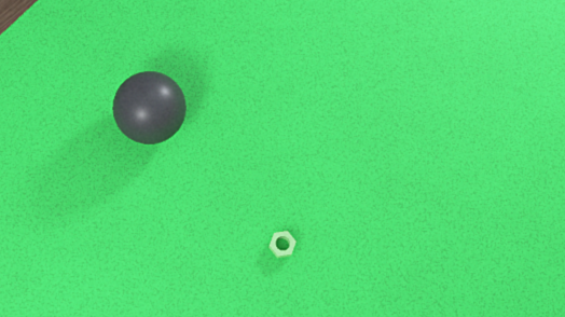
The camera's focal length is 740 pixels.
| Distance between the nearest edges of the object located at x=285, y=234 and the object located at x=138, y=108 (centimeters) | 11.7 cm |
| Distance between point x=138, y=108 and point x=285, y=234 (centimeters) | 15.9 cm |
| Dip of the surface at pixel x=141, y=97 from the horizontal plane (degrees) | 8° |
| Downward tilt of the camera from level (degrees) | 73° |
